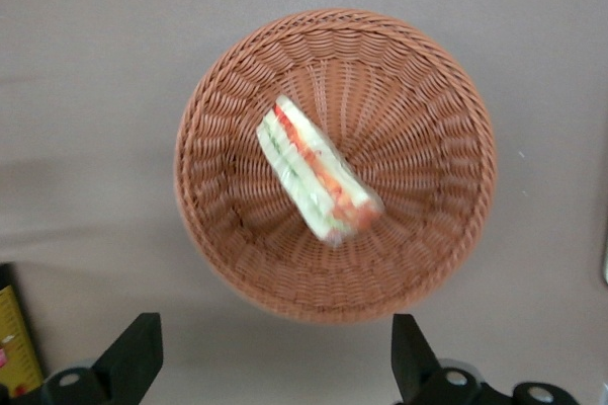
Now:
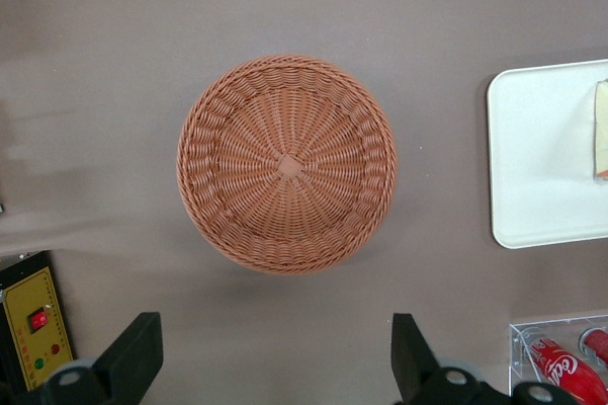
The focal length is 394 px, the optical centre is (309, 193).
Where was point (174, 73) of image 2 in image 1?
[174, 29]
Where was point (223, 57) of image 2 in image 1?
[245, 7]
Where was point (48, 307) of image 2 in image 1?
[9, 339]
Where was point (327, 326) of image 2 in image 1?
[367, 373]
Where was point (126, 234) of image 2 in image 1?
[111, 248]
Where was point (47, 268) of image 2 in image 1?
[8, 288]
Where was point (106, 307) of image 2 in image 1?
[88, 334]
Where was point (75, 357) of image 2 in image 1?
hidden
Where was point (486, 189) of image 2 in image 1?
[604, 216]
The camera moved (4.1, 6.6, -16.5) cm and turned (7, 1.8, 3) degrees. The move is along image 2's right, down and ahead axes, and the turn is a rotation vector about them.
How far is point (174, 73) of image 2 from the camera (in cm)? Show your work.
Same point in image 1: (174, 29)
Lens distortion: small
With the camera's turn undone = (174, 29) rotated by (-7, -1.8, -3) degrees = (159, 89)
Shift in y = 89 - 73 = 16 px
Pixels from centre = 89 - 193 = -104 px
Depth = (focal length * move down - pixels from centre * move ahead) / shift = (394 * 6.6 - (-104) * (-16.5)) / 16 = (2600.4 - 1716) / 16 = 884.4 / 16 = 55.3 cm
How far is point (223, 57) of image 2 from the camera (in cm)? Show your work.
Same point in image 1: (245, 7)
Lens distortion: small
With the camera's turn undone = (245, 7) rotated by (-7, -1.8, -3) degrees = (228, 66)
Shift in y = 66 - 57 = 9 px, too small to triangulate
Depth by eye: about 55.6 cm
